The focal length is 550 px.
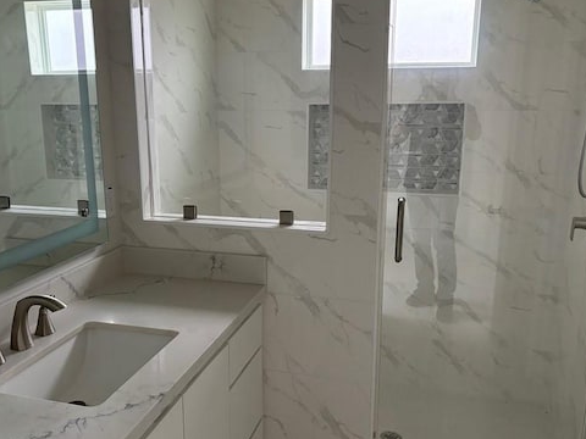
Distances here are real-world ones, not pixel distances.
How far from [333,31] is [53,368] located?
4.15 ft

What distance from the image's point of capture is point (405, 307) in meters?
2.21

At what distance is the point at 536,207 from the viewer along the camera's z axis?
225 centimetres

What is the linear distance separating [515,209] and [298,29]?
122 cm

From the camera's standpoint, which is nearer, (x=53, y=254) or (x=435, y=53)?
(x=53, y=254)

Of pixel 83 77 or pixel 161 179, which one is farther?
pixel 161 179

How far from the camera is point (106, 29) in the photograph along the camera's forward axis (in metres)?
1.86

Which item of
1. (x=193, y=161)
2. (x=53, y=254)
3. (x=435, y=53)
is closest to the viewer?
(x=53, y=254)

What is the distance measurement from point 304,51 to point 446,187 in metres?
0.91

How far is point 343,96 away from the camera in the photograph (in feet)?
5.70

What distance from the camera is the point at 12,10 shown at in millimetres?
1503

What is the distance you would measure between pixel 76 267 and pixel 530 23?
1859 mm

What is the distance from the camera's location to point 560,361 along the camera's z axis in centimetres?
223

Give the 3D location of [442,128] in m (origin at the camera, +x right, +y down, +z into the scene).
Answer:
(0.57, -0.35, 2.15)

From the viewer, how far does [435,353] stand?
234 centimetres

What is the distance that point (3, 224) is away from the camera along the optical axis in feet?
4.79

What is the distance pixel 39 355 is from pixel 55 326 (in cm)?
18

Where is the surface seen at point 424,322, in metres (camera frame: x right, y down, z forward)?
(0.54, 0.43, 2.30)

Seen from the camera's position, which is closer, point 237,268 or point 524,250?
point 237,268

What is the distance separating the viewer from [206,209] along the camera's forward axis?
218cm

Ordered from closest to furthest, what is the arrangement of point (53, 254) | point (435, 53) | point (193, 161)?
1. point (53, 254)
2. point (435, 53)
3. point (193, 161)

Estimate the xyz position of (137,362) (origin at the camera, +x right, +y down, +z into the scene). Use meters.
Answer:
(-0.45, 0.41, 1.56)

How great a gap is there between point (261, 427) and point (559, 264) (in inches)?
53.0
